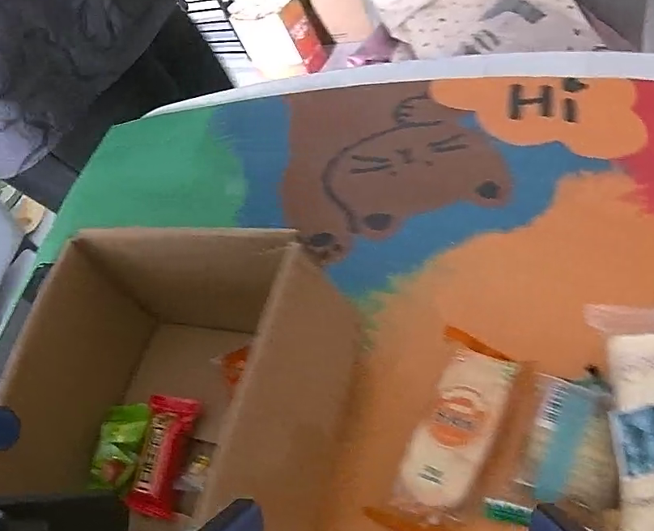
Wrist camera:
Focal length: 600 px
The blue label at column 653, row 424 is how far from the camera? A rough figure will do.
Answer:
21 centimetres
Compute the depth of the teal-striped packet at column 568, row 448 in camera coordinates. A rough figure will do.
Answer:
24 centimetres
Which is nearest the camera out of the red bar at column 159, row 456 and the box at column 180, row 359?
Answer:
The red bar
